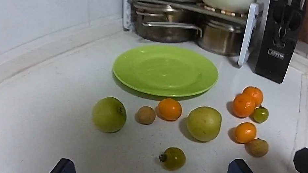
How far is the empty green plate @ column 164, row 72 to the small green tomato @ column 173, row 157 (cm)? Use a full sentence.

The distance from the empty green plate @ column 164, row 72 to the small green tomato @ column 173, row 157 is 23.9 cm.

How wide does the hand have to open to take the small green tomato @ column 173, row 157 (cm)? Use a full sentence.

The span of the small green tomato @ column 173, row 157 from edge to edge is 3.0 cm.

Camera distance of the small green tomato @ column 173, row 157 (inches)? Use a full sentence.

The distance between the lens and the small green tomato @ column 173, row 157 is 9.2 in.

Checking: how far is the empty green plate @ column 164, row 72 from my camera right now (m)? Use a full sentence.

Seen from the camera, the empty green plate @ column 164, row 72 lies at a depth of 0.432 m.

